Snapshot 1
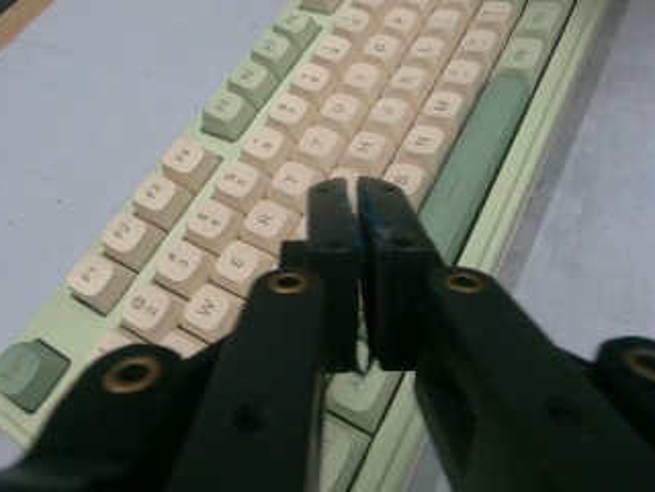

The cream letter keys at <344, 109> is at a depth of 0.179 m.
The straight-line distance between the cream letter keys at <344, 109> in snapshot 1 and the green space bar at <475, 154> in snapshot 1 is 0.055 m.
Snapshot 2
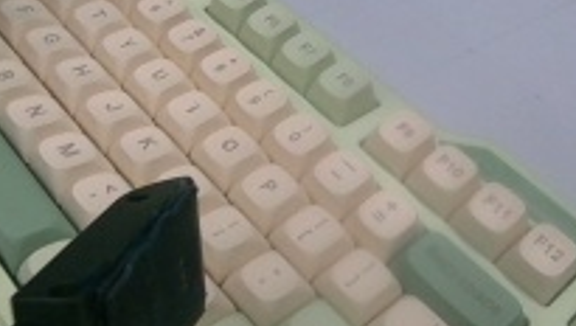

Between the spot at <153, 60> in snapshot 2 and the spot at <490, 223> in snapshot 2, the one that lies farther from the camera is the spot at <153, 60> in snapshot 2.
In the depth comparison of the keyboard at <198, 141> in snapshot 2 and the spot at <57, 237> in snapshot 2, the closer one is the spot at <57, 237> in snapshot 2.
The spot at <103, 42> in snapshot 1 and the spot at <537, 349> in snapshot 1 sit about 0.348 m from each other.
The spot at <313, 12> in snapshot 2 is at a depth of 0.301 m.
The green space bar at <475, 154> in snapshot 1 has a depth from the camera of 0.158 m.
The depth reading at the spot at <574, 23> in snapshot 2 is 0.331 m.
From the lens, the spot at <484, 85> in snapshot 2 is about 0.278 m away.
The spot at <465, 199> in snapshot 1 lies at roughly 0.150 m from the camera.
